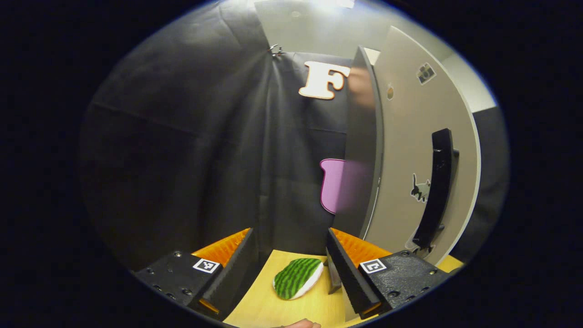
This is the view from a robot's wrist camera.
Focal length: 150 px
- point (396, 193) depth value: 22 cm
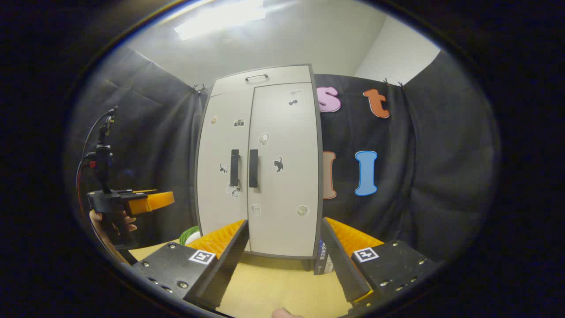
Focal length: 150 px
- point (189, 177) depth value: 90 cm
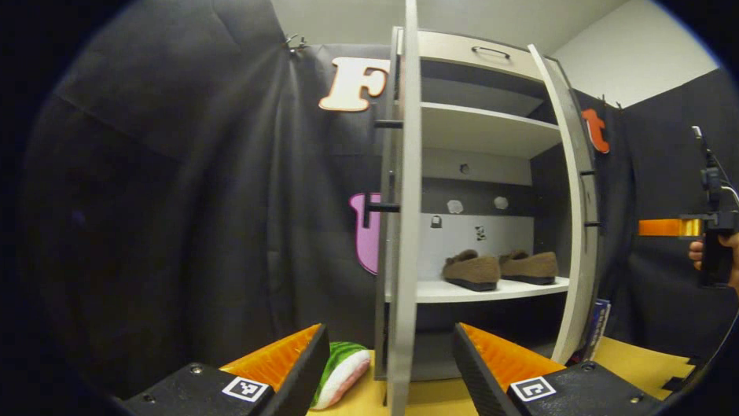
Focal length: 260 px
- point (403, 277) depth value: 19 cm
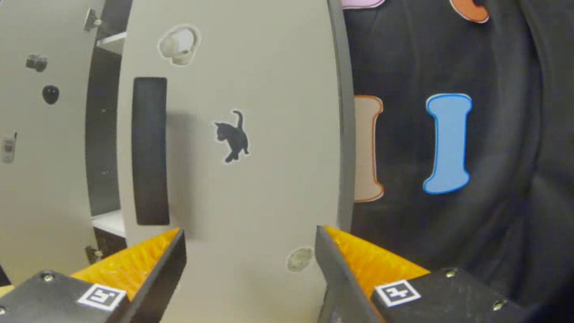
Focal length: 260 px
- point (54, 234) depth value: 31 cm
